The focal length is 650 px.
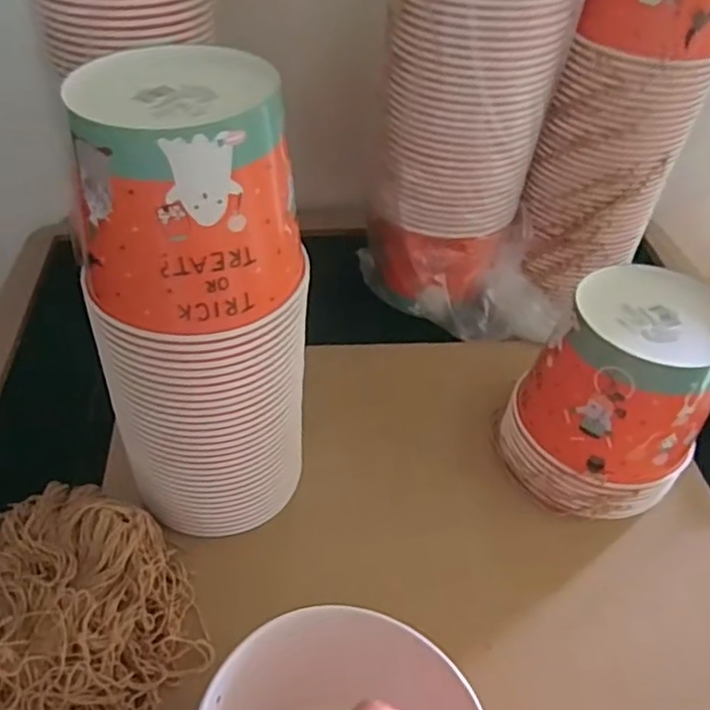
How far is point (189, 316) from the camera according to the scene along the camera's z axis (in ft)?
1.347

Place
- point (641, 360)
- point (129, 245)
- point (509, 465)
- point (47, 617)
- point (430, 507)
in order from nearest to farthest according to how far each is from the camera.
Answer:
point (129, 245) → point (47, 617) → point (641, 360) → point (509, 465) → point (430, 507)

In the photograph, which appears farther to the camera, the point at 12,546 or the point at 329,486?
the point at 329,486

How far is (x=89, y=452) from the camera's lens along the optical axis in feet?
2.073

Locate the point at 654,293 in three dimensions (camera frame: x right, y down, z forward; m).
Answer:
(0.256, -0.051, 0.590)

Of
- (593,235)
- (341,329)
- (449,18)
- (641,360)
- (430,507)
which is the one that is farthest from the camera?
(341,329)

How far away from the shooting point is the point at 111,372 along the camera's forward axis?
493mm

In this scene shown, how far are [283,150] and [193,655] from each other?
0.385 m

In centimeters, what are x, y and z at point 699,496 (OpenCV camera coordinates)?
(32.8, 13.7, 64.7)

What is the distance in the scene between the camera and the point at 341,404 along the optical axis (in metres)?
0.918

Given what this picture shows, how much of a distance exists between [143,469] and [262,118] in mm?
325

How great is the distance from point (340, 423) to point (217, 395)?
0.467 m

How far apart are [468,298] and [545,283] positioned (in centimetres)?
10.8

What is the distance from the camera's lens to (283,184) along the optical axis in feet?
1.367

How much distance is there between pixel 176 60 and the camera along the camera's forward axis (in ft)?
1.353

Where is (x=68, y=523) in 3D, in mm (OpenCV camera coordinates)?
(-234, 137, 498)

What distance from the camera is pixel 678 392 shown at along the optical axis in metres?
0.526

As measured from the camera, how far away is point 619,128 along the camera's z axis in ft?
2.312

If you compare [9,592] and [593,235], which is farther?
[593,235]

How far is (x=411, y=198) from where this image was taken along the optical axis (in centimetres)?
69.0

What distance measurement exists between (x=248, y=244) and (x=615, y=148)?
484mm

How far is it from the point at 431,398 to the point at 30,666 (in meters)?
0.612

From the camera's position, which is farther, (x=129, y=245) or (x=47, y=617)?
(x=47, y=617)
